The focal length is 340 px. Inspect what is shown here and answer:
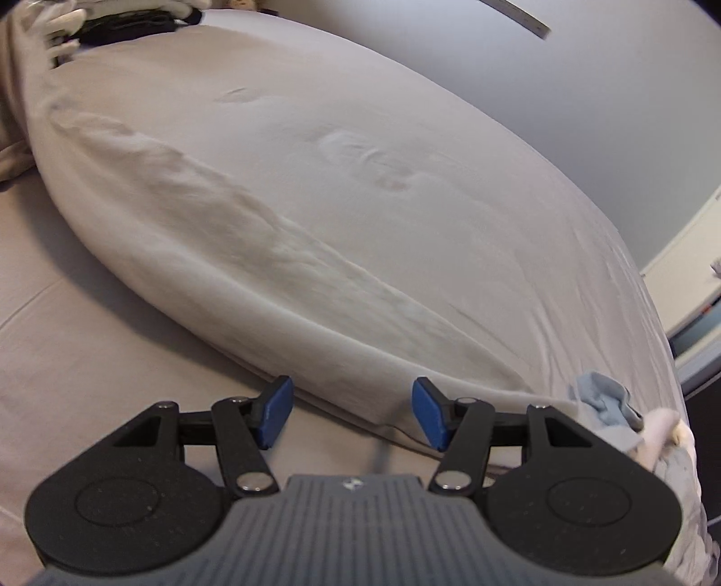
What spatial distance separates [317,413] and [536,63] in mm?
1947

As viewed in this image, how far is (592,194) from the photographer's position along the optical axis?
4.960 feet

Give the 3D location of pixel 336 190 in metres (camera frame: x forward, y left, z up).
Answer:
(0.298, 0.019, 0.105)

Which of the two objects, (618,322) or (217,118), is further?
(618,322)

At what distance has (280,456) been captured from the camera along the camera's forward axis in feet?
0.45

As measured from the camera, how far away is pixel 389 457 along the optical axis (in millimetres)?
161

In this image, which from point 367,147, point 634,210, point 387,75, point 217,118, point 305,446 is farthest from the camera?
point 634,210

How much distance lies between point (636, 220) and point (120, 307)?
228.5 centimetres

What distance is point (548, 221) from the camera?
0.53 m

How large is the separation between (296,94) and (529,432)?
497 mm

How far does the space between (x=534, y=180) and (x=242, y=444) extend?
800 millimetres

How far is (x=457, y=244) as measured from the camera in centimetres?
33.0

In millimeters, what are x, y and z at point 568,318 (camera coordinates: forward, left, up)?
(354, -258, -16)

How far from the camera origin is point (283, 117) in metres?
0.35

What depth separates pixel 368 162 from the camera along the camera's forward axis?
35.8 centimetres

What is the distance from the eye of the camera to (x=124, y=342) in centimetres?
14.7

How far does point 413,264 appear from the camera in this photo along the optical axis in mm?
280

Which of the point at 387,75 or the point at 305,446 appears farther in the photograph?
the point at 387,75

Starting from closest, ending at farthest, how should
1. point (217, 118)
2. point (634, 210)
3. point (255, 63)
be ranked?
point (217, 118) < point (255, 63) < point (634, 210)

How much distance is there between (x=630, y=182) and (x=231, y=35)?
2.02m

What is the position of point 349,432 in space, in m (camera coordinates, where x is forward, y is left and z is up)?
(0.161, 0.004, -0.064)

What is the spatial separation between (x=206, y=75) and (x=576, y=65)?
1.81 meters

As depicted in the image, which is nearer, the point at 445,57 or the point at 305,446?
the point at 305,446
